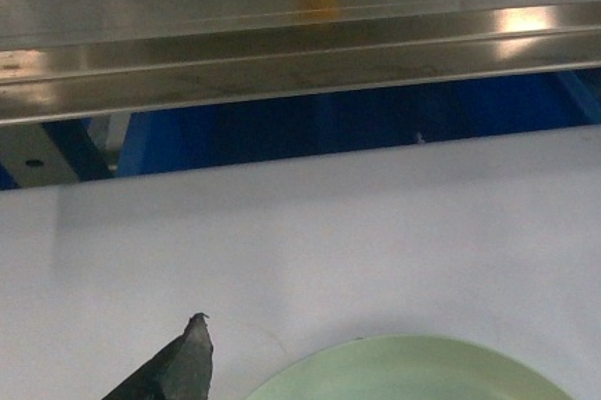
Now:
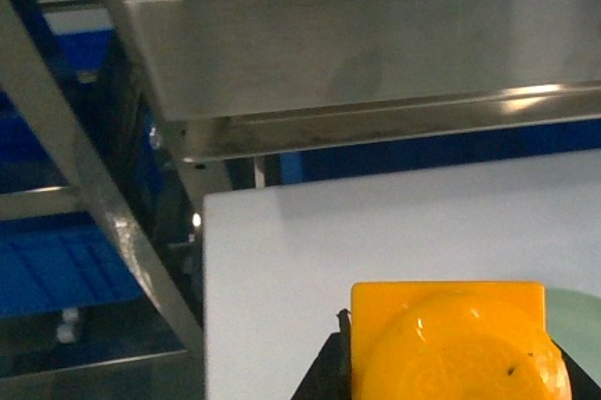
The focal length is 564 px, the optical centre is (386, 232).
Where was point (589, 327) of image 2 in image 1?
[475, 389]
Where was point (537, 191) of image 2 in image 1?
[430, 188]
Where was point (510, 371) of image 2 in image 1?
moved
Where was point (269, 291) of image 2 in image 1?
[11, 329]
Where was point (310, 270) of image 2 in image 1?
[81, 298]
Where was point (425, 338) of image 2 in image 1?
moved
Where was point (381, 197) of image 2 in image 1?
[207, 195]
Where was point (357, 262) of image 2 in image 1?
[151, 286]
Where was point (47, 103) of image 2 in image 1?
out of view
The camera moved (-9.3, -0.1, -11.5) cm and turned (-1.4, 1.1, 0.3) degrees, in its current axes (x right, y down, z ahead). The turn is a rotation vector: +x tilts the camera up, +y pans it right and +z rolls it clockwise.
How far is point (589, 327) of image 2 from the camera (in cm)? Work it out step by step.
In image 1: (475, 389)
Lens distortion: small
With the camera's turn undone = (475, 389) rotated by (1.4, -1.1, -0.3) degrees = (464, 373)
Disparity in x = 464 - 589 = -125 px
Pixels from centre = 464 - 386 = 78 px
Depth = (focal length * move right - pixels from centre * move ahead) / disparity = (564 * (-9.3) - 78 * (-11.5)) / (-125) = (-5245.2 - (-897)) / (-125) = -4348.2 / (-125) = 34.8 cm
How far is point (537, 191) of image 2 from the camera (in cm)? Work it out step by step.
In image 1: (430, 188)
Lens distortion: small
With the camera's turn undone = (430, 188) rotated by (1.4, -1.1, -0.3) degrees = (419, 174)
Disparity in x = 419 - 537 = -118 px
Pixels from centre = 419 - 386 = 33 px
Depth = (focal length * move right - pixels from centre * move ahead) / disparity = (564 * (-9.3) - 33 * (-11.5)) / (-118) = (-5245.2 - (-379.5)) / (-118) = -4865.7 / (-118) = 41.2 cm
